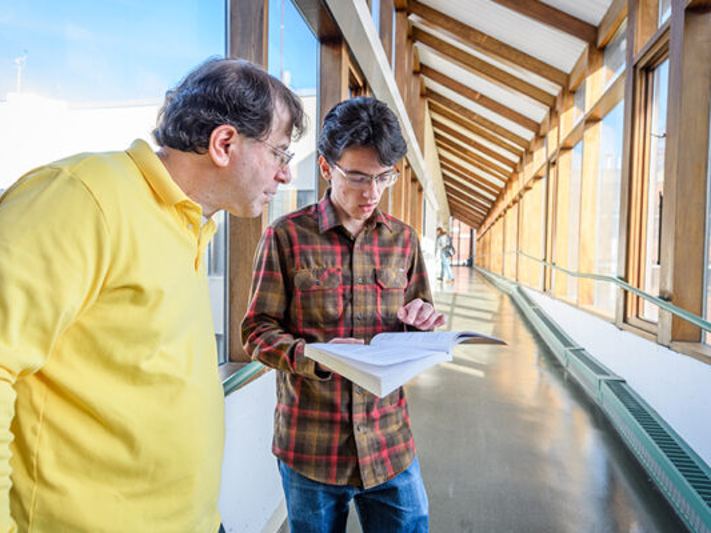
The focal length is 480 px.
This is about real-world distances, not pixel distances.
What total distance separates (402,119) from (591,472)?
493 cm

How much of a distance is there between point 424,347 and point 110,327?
65cm

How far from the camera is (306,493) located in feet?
4.18

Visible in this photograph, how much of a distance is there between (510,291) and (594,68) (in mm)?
6610

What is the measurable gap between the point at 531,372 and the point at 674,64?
2982 millimetres

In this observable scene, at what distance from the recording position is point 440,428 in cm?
359

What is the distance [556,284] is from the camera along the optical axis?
8.47 meters

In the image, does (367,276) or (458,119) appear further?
(458,119)

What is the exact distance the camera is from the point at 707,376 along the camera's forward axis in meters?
2.84

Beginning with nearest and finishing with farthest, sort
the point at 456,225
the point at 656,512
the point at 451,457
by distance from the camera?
the point at 656,512
the point at 451,457
the point at 456,225

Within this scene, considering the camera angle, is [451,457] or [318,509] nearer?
[318,509]

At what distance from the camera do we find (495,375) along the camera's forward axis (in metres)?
4.97

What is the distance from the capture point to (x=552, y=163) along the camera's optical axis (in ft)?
30.7

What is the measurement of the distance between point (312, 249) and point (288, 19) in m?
2.11

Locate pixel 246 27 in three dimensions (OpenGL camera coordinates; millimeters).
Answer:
(-472, 1029, -2058)

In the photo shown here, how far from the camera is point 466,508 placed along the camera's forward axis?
2543mm

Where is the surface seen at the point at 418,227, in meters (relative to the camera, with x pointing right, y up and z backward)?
(1.40, 0.88, -10.94)

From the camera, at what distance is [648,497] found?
2664mm

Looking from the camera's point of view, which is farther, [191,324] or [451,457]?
[451,457]

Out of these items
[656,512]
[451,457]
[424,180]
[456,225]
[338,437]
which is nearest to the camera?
[338,437]

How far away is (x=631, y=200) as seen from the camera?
491 cm

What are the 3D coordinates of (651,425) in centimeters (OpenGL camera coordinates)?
(179, -97, -302)

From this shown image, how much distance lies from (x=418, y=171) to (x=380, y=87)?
4.90 m
